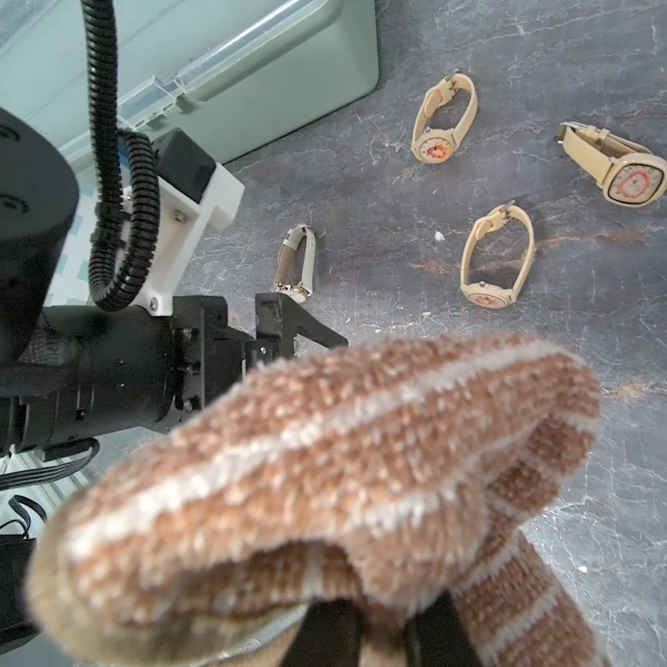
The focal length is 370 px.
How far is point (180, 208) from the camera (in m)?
0.195
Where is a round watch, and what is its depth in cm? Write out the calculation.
Location: (433, 144)
Opposite edges: (425, 162), (463, 74)
Size in pixels = sqrt((463 - 425)^2 + (162 - 74)^2) = 96 px
Actual size ≈ 8.1 cm
Depth = focal length * actual size / size in pixels = 370 * 8.1 / 96 = 31.2 cm
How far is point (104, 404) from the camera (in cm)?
15.9
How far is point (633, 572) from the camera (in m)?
0.231
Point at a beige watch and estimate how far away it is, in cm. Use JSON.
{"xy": [485, 295], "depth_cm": 27.2}
